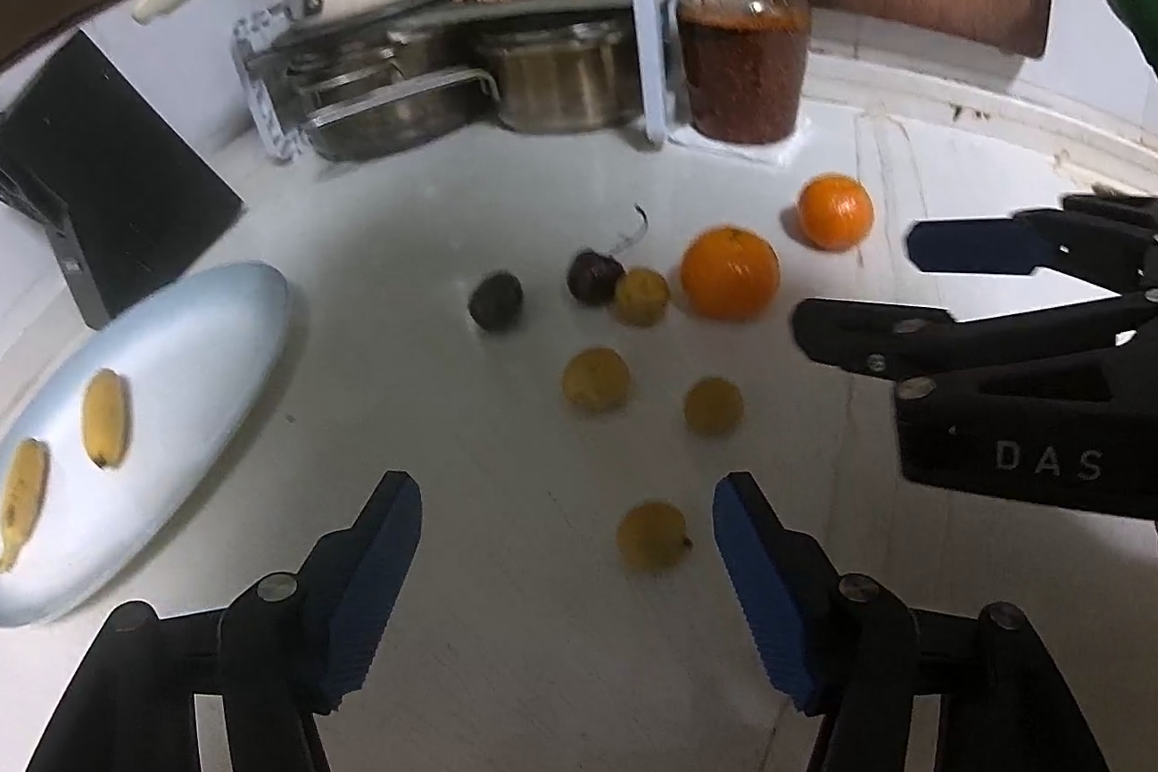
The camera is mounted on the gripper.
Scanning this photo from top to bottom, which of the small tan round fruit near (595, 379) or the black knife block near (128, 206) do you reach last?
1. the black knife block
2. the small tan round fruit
2
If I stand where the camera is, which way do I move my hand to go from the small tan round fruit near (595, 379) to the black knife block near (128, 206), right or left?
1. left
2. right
1
